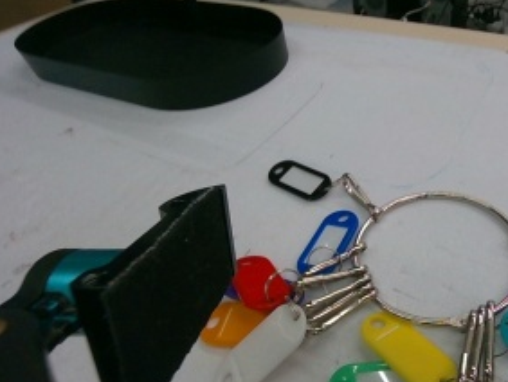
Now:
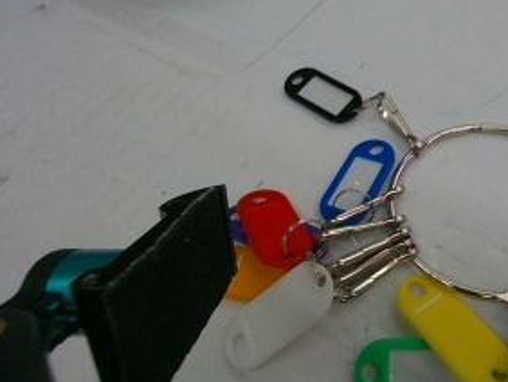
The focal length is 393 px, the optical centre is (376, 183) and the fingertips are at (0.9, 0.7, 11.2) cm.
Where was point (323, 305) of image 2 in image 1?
[297, 335]
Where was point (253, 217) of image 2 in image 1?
[241, 276]
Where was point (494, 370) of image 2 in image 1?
[441, 379]
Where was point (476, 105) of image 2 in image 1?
[423, 179]
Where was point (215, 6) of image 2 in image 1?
[212, 120]
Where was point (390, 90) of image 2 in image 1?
[353, 172]
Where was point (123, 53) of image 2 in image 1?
[135, 159]
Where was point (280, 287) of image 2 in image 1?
[262, 328]
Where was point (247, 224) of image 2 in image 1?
[237, 282]
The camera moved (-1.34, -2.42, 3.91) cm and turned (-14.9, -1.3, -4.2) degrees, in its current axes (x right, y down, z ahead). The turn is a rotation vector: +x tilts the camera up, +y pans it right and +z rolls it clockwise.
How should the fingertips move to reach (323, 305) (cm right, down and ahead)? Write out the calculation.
Match in image 1: (297, 335)
Lens distortion: small
Without the rotation = (297, 335) rotated by (14.9, 1.3, 4.2) degrees = (304, 220)
Disparity in y = 220 - 305 = -85 px
Pixels from centre = 220 - 183 = 37 px
Depth = (focal length * move down - pixels from centre * move ahead) / disparity = (393 * (-2.42) - 37 * 3.91) / (-85) = (-951.06 - 144.67) / (-85) = -1095.73 / (-85) = 12.9 cm
Right of the camera = (x - centre x) * depth / focal length = (323 - 376) * 12.9 / 393 = -1.7 cm
Down from the camera = (y - centre y) * depth / focal length = (305 - 183) * 12.9 / 393 = 4.0 cm
From the fingertips = (right, down, depth) - fingertips = (-1.7, 4.0, 12.9) - (0.9, 0.7, 11.2) = (-2.6, 3.3, 1.7) cm
Would the fingertips close on that exact spot? no
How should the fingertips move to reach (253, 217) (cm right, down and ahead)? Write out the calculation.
Match in image 1: (241, 276)
Lens distortion: small
Without the rotation = (241, 276) rotated by (14.9, 1.3, 4.2) degrees = (251, 162)
Disparity in y = 162 - 217 = -55 px
Pixels from centre = 162 - 183 = -21 px
Depth = (focal length * move down - pixels from centre * move ahead) / disparity = (393 * (-2.42) - (-21) * 3.91) / (-55) = (-951.06 - (-82.11)) / (-55) = -868.95 / (-55) = 15.8 cm
Right of the camera = (x - centre x) * depth / focal length = (253 - 376) * 15.8 / 393 = -4.9 cm
Down from the camera = (y - centre y) * depth / focal length = (217 - 183) * 15.8 / 393 = 1.4 cm
From the fingertips = (right, down, depth) - fingertips = (-4.9, 1.4, 15.8) - (0.9, 0.7, 11.2) = (-5.8, 0.7, 4.6) cm
Would the fingertips close on that exact spot? no
